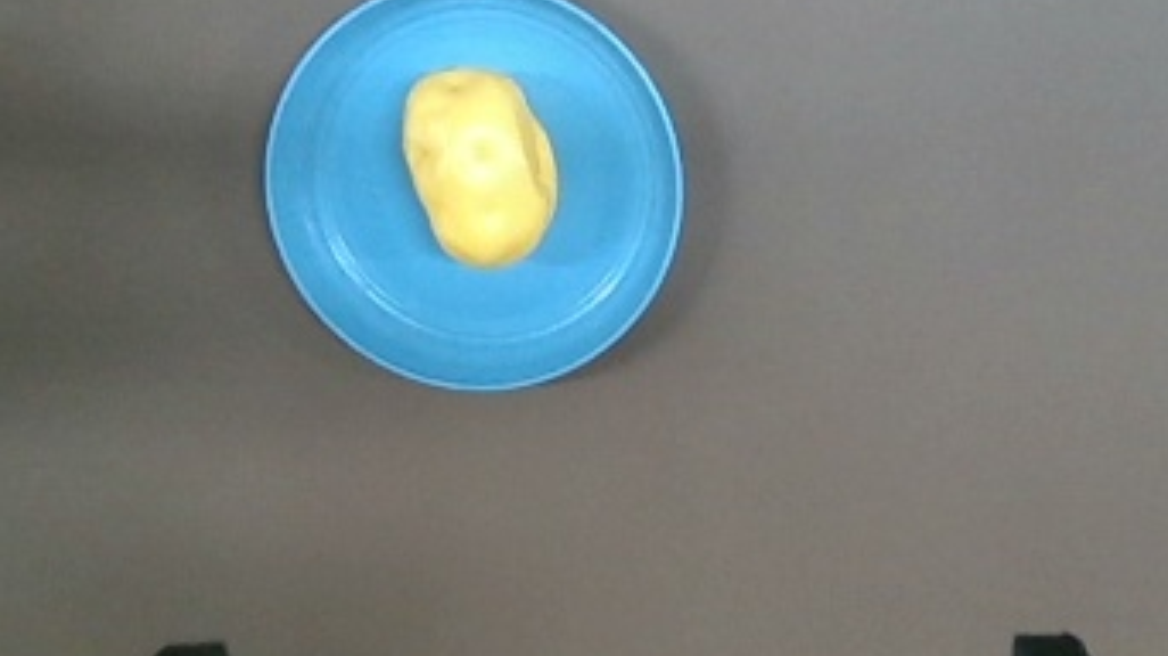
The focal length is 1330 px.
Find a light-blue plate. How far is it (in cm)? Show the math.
Pixel: (449, 326)
Opposite edges: (268, 182), (681, 182)
Apparent span = 681 - 268 = 413 px
Real span: about 19.7 cm
Depth = focal length * real span / apparent span = 1330 * 19.7 / 413 = 63.4 cm
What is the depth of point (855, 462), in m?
0.66
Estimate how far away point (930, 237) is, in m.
0.64
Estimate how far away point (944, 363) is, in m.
0.65
